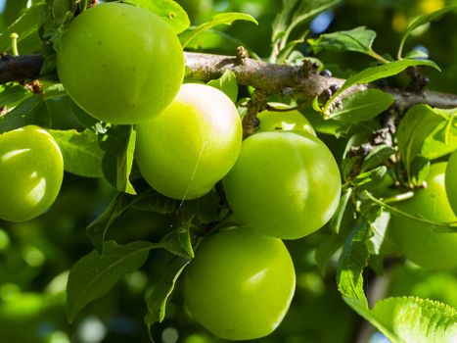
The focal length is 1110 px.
Q1. Does the green plum at (284,184) fit in 1 inch of space side to side? Yes or no?
A1. No.

Q2. For a two-finger grasp, how wide is the unripe plum at (120,63)?
A2. Measured across, the unripe plum at (120,63) comes to 1.5 inches.

Q3. In this picture, how far from the camera is the green leaf at (378,74)?
A3. In camera coordinates, the green leaf at (378,74) has a depth of 14.9 inches.

